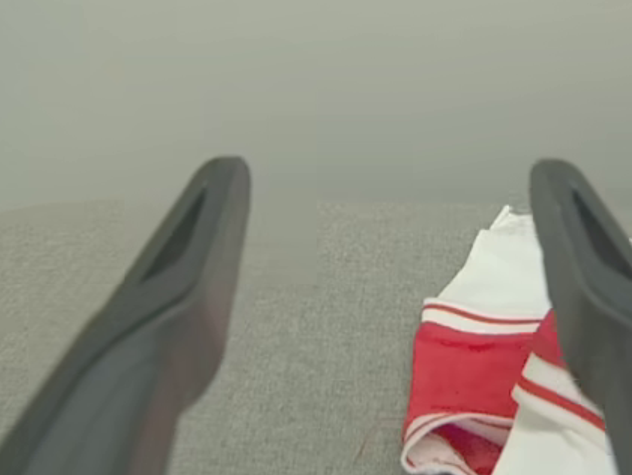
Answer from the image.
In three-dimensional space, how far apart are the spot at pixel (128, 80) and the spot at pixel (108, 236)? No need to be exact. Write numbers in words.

three hundred forty-six millimetres

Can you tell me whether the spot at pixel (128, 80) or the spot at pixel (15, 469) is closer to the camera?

the spot at pixel (15, 469)

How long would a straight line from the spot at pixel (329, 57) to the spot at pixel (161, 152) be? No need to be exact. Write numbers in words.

two hundred ten millimetres

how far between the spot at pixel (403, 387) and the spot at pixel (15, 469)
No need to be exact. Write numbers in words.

two hundred forty-four millimetres

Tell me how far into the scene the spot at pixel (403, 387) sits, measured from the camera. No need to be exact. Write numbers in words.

three hundred one millimetres

